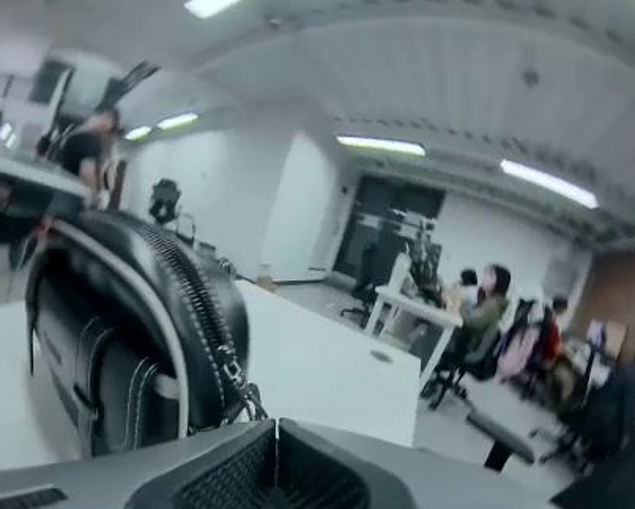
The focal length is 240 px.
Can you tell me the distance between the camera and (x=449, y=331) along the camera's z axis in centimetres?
138.4

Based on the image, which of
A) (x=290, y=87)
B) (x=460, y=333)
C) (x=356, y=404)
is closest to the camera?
(x=356, y=404)

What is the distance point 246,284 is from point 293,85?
3.285 meters

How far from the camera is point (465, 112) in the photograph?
2445mm

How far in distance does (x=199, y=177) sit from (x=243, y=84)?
6.067 ft

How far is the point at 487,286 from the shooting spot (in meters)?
1.683

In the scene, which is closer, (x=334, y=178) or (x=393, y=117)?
(x=393, y=117)

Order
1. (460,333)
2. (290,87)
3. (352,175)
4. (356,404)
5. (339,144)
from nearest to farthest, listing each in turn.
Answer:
(356,404)
(460,333)
(290,87)
(339,144)
(352,175)

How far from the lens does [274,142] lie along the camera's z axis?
11.136 ft

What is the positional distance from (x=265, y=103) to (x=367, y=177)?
7.755 feet

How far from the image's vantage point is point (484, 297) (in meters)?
1.715

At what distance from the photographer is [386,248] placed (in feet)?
14.982

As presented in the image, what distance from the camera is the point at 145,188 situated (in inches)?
195.69

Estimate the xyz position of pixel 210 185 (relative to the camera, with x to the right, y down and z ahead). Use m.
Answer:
(-1.833, -1.281, 3.965)

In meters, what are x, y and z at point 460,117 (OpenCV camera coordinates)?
(1.686, -1.643, 2.573)

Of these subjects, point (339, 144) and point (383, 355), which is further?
point (339, 144)

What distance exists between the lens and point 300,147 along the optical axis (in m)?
3.431

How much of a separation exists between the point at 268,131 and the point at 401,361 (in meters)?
3.737

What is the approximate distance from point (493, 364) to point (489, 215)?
3081 mm

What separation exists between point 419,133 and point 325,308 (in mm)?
2778

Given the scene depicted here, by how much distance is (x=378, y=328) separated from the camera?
3.237 m

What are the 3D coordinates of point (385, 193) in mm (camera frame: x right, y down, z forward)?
(1305, -1196, 4670)

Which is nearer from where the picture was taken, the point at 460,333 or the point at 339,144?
the point at 460,333
